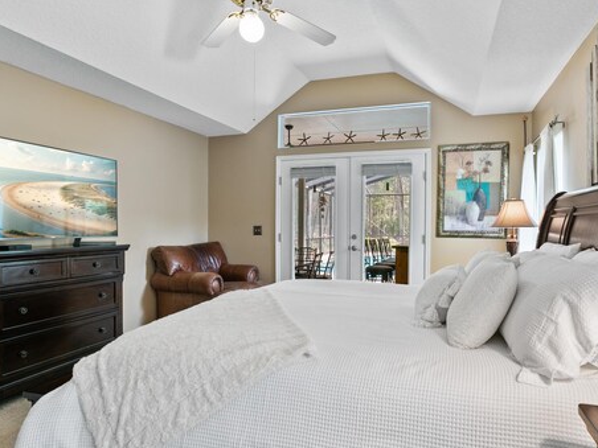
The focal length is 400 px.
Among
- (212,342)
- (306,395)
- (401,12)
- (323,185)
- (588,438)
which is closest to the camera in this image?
(588,438)

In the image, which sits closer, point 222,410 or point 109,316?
point 222,410

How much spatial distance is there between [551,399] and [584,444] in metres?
0.12

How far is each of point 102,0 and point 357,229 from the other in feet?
11.0

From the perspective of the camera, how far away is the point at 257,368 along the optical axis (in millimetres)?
1355

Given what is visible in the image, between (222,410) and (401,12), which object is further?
(401,12)

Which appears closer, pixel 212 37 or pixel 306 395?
pixel 306 395

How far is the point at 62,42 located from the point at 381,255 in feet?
12.1

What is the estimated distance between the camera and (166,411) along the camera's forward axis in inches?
53.6

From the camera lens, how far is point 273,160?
535 centimetres

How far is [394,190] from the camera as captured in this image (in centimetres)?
480

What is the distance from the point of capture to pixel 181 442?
132 cm

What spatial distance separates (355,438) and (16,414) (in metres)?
2.57

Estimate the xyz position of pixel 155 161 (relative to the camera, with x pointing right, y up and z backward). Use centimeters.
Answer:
(-162, 71, -478)

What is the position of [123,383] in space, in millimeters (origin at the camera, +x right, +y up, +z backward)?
(-591, -546, -1453)

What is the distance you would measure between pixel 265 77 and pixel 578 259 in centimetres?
388

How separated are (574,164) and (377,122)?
2.56 metres

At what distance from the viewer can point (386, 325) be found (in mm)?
1786

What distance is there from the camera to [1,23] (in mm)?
2597

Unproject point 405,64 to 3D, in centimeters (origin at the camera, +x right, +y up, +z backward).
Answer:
(114, 169, -415)

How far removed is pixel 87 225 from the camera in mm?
3706

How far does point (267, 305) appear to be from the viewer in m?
2.18

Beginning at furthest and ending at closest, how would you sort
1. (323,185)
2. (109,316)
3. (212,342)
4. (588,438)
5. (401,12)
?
(323,185) → (109,316) → (401,12) → (212,342) → (588,438)
